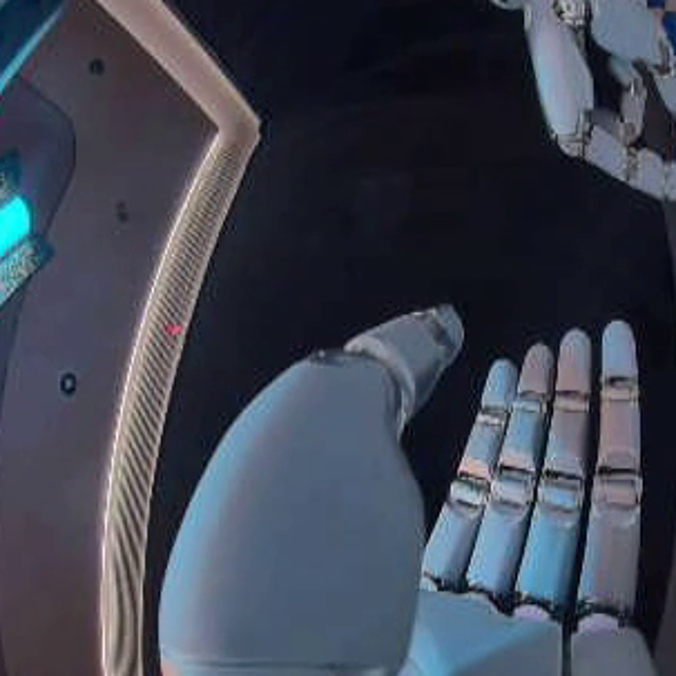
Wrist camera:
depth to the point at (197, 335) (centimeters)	137
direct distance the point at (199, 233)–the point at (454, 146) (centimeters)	125
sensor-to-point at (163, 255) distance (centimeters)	141
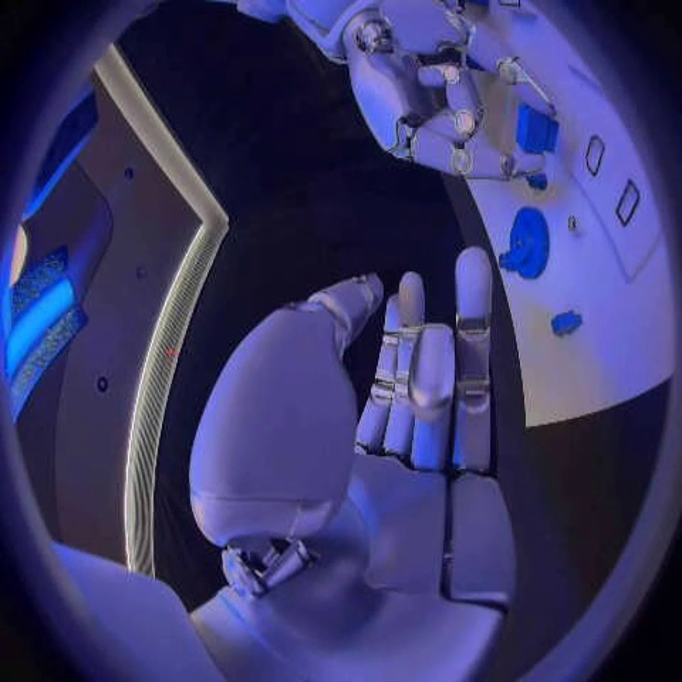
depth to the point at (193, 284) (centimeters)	124
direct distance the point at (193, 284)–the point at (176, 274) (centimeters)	16
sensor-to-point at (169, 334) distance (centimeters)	106
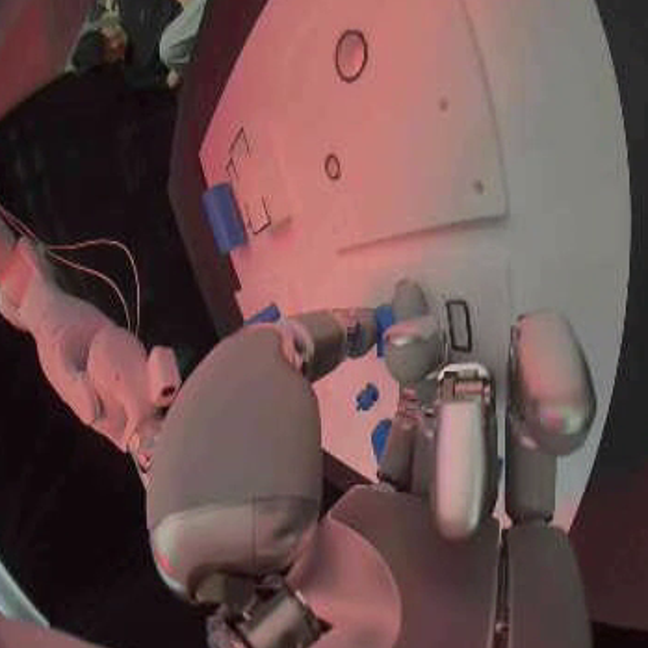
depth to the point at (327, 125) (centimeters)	13
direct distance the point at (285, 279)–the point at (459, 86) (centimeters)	18
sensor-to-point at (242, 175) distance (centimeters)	19
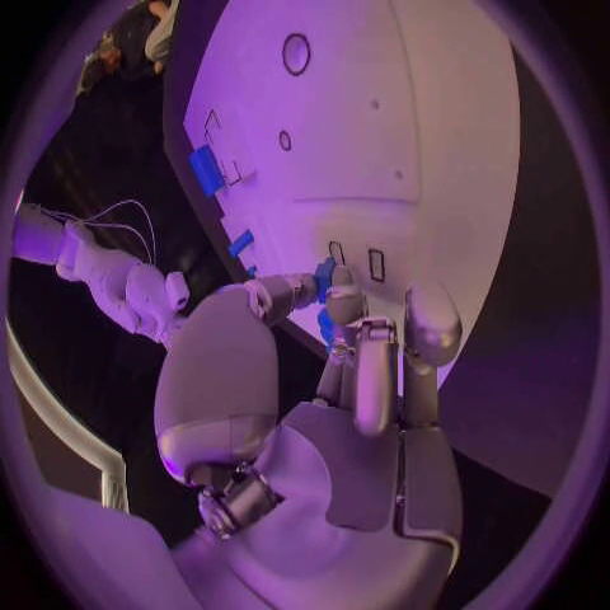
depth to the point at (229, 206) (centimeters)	24
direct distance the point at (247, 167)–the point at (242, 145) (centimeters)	2
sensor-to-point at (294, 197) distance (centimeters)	13
